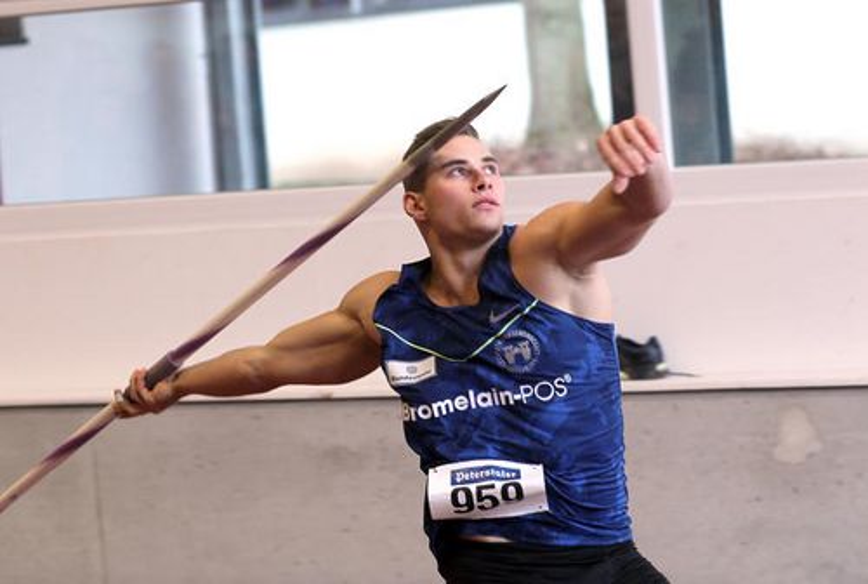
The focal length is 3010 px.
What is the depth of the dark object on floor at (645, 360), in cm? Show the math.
Endpoints: (618, 357), (665, 357)
Actual size ≈ 15.2 cm
Apparent size = 665 − 618 = 47 px
Depth = focal length × actual size / apparent size = 3010 × 15.2 / 47 = 973.4 cm
